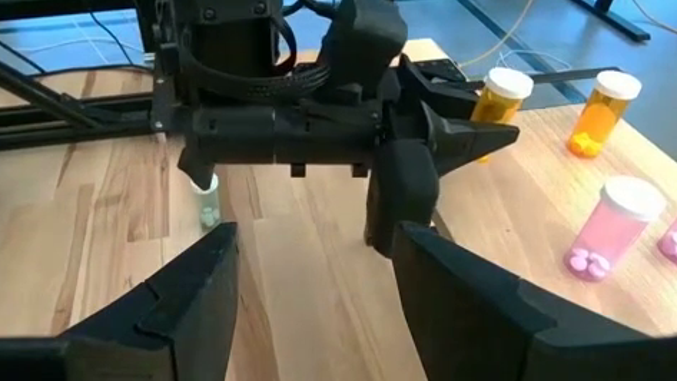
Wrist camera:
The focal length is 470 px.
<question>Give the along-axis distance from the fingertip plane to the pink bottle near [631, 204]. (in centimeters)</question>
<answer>That'd be 11.8 cm.</answer>
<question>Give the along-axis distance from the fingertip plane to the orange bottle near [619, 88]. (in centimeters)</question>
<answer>That'd be 21.9 cm.</answer>
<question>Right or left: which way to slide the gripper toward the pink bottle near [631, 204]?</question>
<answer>My answer: right.</answer>
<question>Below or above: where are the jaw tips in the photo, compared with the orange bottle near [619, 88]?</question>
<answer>In the photo, the jaw tips are below the orange bottle near [619, 88].</answer>
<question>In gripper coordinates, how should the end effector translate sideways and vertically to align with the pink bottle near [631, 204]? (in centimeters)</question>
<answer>It's 17.0 cm right and 4.9 cm down.</answer>
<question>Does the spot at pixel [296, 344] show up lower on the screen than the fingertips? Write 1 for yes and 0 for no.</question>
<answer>1.</answer>
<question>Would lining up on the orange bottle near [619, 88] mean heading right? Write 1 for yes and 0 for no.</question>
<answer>1</answer>
